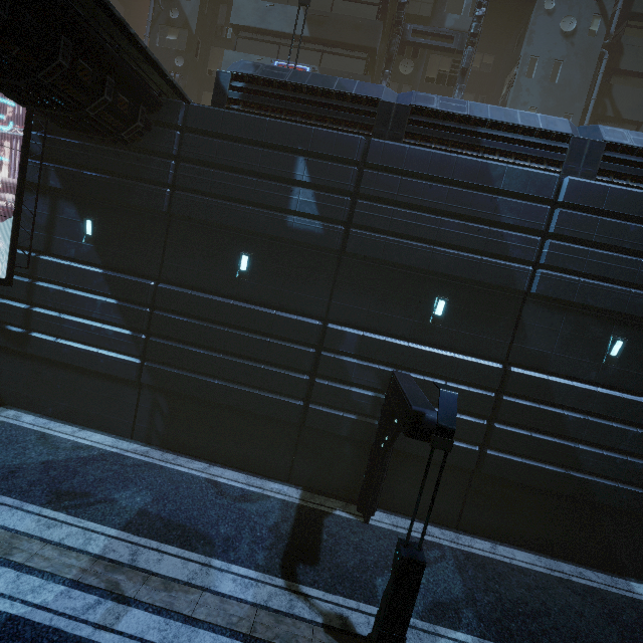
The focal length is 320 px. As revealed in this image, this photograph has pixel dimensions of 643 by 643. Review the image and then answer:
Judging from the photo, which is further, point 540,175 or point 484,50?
point 484,50

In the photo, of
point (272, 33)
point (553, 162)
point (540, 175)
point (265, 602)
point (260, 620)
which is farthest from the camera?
point (272, 33)

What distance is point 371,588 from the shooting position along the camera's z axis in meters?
8.09

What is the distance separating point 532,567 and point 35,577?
43.5 ft

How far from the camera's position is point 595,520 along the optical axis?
10.6m

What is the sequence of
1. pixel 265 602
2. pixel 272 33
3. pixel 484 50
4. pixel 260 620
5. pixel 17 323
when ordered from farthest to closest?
pixel 484 50
pixel 272 33
pixel 17 323
pixel 265 602
pixel 260 620

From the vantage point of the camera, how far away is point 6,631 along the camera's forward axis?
5625mm

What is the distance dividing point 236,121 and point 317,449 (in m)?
11.3

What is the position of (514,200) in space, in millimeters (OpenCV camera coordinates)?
(5889, -3686, 9789)

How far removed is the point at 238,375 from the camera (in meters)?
11.1

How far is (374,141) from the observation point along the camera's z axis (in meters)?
10.0

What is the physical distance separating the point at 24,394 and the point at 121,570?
8.87 metres

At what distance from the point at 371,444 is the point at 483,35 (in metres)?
30.9

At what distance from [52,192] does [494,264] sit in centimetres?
1519

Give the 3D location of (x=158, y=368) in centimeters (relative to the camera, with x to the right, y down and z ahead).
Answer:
(-574, 164, 1131)

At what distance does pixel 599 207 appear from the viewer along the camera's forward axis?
377 inches

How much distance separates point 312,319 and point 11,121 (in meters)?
12.5

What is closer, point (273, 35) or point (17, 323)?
point (17, 323)

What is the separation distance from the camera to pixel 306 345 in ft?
36.0

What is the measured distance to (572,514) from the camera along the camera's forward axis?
1063cm

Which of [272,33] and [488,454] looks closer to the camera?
[488,454]

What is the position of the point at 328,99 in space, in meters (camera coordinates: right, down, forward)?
(0.21, -7.22, 10.48)

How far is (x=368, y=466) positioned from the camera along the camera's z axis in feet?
35.1
